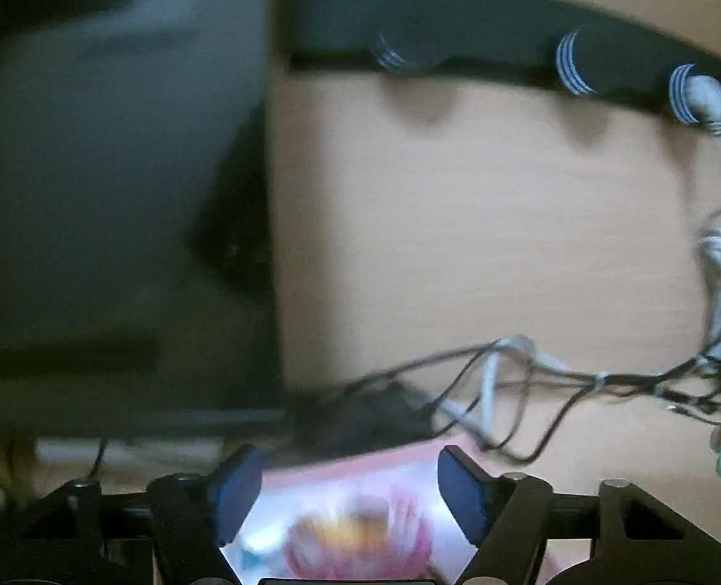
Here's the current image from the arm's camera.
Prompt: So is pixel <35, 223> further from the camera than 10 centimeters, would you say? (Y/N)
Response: Y

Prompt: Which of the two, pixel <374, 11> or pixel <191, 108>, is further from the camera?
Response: Pixel <374, 11> is further.

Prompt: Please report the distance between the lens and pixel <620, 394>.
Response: Its depth is about 45.0 centimeters.

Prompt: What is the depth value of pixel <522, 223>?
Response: Roughly 39.0 centimeters.

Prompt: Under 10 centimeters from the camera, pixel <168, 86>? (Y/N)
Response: N

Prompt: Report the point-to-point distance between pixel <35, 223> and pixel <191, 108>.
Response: 11.1 centimeters

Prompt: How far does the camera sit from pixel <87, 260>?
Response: 23.1 centimeters.

